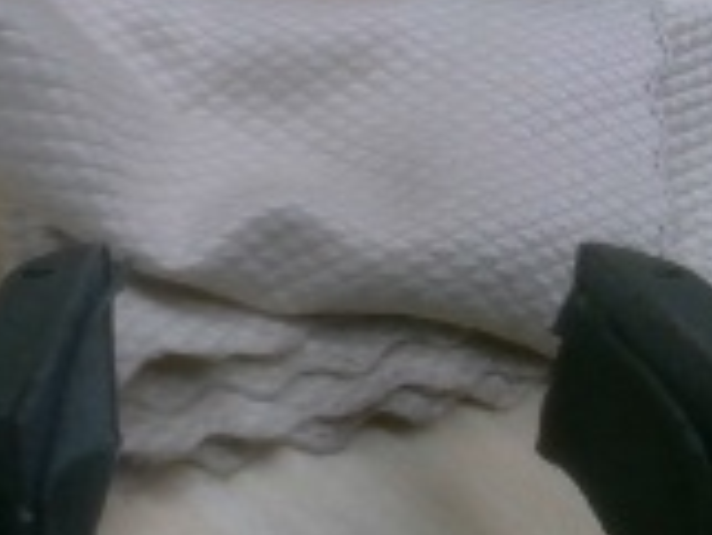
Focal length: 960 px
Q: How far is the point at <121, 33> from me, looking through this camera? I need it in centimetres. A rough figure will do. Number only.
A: 12
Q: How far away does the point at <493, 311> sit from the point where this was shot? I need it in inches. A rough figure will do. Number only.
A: 5
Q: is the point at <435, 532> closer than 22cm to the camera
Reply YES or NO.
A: YES
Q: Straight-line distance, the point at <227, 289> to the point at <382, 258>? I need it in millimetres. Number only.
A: 18
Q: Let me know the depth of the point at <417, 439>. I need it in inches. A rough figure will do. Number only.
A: 5
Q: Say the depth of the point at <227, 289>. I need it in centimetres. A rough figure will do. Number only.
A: 11
